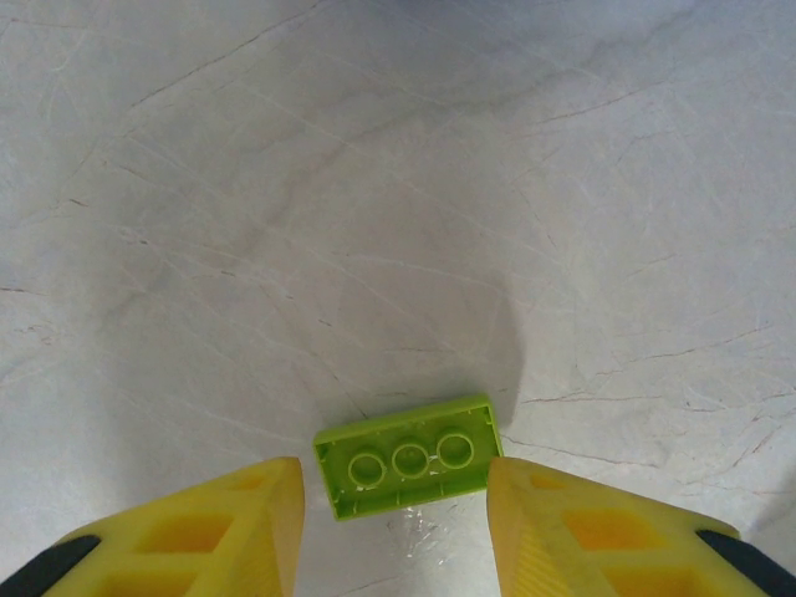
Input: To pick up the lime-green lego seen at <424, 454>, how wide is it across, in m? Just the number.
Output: 0.033
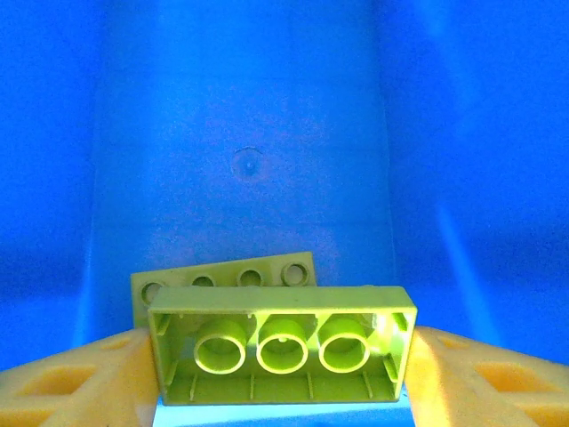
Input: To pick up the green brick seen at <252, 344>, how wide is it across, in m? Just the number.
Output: 0.030
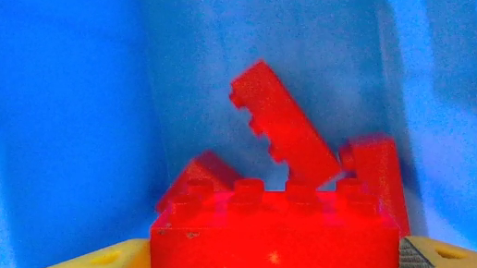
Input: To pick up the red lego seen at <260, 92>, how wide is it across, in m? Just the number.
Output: 0.021
